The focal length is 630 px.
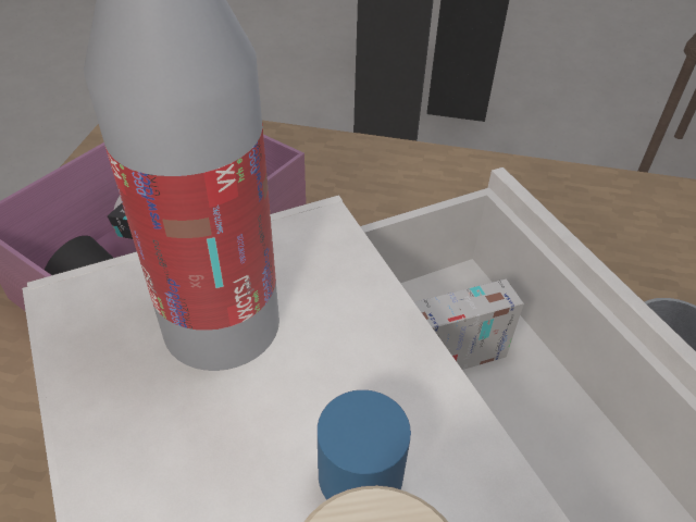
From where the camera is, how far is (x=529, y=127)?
212.7 centimetres

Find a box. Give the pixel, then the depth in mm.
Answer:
[475,321], 481 mm

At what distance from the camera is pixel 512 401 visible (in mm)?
505

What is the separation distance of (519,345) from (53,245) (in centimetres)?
54.0

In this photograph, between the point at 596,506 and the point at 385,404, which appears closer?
the point at 385,404

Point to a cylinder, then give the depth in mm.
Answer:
[361, 443], 306 mm

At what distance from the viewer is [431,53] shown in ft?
8.141

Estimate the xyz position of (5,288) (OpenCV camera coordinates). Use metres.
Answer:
(-0.383, 0.031, 0.709)

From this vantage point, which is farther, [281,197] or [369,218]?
[369,218]

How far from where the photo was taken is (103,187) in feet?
2.524

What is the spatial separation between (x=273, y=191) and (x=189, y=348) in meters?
0.367

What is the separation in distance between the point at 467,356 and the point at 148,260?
28.0 cm

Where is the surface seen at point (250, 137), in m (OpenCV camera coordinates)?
(-0.046, -0.058, 0.297)

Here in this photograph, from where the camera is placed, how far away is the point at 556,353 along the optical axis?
53.5cm

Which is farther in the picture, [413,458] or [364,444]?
[413,458]

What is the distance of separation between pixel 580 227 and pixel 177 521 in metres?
0.669

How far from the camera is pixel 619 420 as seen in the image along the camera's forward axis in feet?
1.589

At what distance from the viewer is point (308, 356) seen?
400mm

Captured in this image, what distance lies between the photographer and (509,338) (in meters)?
0.516
